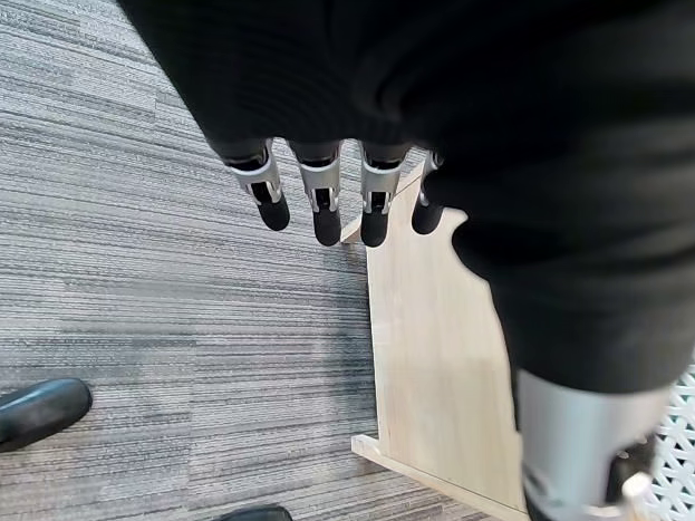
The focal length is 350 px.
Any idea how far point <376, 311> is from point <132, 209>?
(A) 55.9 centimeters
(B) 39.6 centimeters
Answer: B
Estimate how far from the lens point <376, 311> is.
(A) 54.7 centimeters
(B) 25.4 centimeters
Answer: A
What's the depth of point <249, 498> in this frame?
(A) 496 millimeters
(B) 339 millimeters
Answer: A
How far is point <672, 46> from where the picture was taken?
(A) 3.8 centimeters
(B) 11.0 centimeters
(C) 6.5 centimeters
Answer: A
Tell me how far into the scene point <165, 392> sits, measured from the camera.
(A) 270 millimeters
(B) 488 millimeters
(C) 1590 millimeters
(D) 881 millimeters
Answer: B
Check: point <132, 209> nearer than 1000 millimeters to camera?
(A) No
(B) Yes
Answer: B
